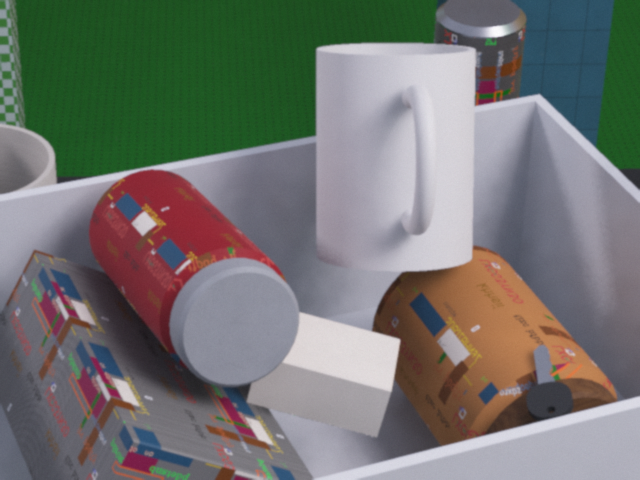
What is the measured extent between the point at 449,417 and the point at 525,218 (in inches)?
7.96

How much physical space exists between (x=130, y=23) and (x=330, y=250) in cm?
259.5

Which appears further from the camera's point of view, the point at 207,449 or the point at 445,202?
the point at 445,202

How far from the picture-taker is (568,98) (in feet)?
7.678

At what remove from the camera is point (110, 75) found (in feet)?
10.587

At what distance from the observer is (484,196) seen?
3.288 ft

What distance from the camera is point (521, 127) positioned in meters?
0.986

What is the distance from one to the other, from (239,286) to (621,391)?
0.900 feet

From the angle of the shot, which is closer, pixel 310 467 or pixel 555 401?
pixel 555 401

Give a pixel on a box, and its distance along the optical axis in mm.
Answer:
(332, 376), 813 mm

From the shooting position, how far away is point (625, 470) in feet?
2.546

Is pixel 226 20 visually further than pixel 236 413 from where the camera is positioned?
Yes

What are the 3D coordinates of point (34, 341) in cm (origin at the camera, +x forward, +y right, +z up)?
(83.4, -13.4, -4.8)

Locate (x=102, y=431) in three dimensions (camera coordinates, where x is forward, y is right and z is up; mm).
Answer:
(751, -92, -81)

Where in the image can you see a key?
(547, 391)

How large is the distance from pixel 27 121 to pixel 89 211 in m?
2.218

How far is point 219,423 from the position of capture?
788 mm

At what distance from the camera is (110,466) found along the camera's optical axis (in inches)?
28.96

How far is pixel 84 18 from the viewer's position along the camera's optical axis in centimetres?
341.6
